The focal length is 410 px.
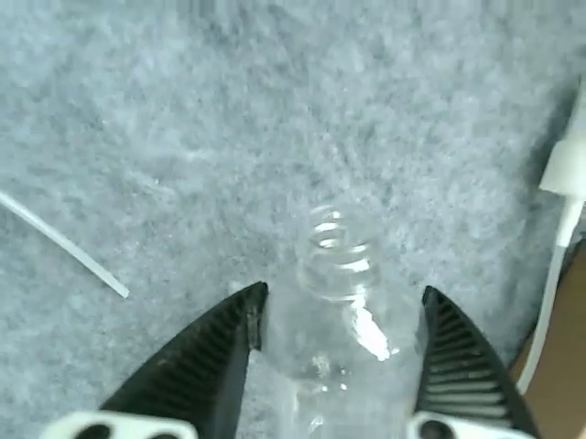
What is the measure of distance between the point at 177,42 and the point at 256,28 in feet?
0.083

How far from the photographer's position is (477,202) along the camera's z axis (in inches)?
5.96

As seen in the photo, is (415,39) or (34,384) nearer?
(415,39)

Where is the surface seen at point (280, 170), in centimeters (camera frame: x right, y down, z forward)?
(-0.8, -1.7, 14.3)

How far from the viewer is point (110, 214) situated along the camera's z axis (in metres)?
0.144

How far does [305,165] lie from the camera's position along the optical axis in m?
0.143

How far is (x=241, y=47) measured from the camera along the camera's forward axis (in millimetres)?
132

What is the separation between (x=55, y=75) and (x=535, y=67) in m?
0.157

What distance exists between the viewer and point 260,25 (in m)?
0.130

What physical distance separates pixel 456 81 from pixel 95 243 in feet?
0.448

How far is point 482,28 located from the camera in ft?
0.445

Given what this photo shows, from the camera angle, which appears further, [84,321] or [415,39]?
[84,321]

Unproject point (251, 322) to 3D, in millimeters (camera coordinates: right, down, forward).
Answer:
(-14, 28, 112)

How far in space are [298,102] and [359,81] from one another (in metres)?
0.021

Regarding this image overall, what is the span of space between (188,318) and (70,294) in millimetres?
43

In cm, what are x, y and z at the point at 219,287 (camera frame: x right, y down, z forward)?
(-3.2, 2.5, 15.5)

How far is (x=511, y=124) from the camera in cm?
14.5

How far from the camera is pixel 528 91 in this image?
142 mm

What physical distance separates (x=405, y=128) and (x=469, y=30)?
3.7 cm

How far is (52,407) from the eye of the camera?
164 mm
